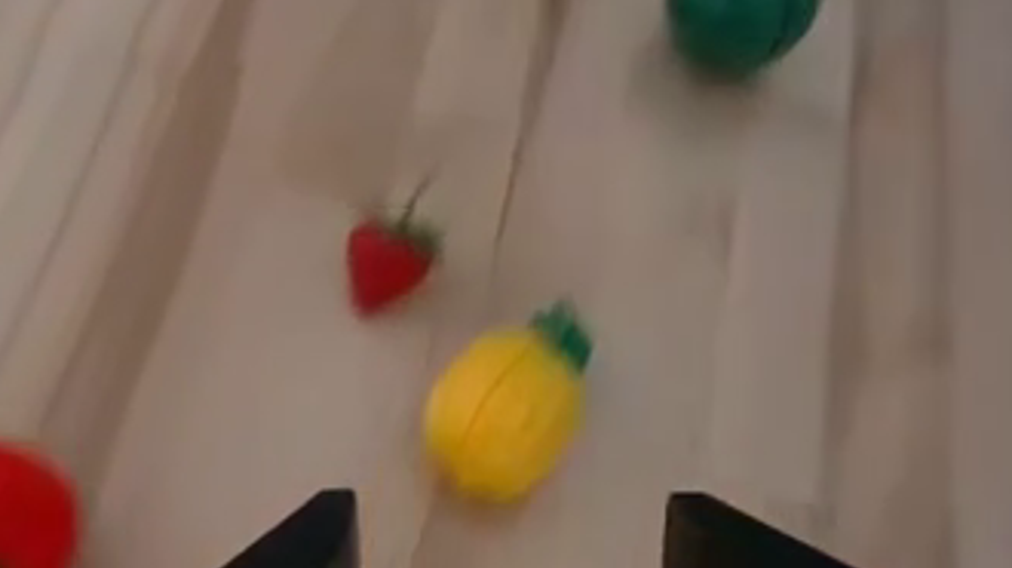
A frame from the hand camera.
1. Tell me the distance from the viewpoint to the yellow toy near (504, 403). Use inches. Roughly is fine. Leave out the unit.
12
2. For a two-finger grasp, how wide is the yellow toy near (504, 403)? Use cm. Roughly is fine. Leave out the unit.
4
